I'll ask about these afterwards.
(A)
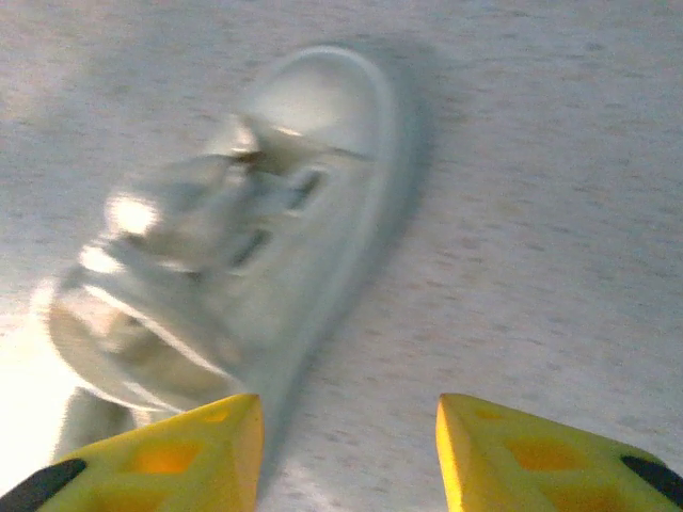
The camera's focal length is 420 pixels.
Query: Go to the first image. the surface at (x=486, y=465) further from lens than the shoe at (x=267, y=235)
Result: no
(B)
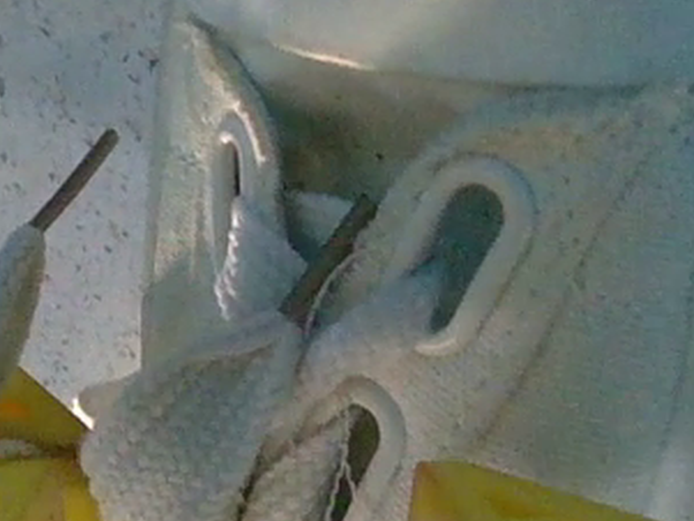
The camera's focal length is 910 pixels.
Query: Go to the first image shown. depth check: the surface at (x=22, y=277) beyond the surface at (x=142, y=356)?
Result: yes
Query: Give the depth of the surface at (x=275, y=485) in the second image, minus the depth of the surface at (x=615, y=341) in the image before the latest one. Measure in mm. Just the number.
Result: -65
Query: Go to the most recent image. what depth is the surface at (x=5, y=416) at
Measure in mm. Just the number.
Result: 113
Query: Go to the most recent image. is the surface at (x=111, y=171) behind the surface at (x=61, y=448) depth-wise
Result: yes
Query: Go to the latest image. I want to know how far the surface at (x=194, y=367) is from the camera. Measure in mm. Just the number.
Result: 106
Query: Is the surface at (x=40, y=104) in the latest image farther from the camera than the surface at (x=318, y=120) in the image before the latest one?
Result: yes
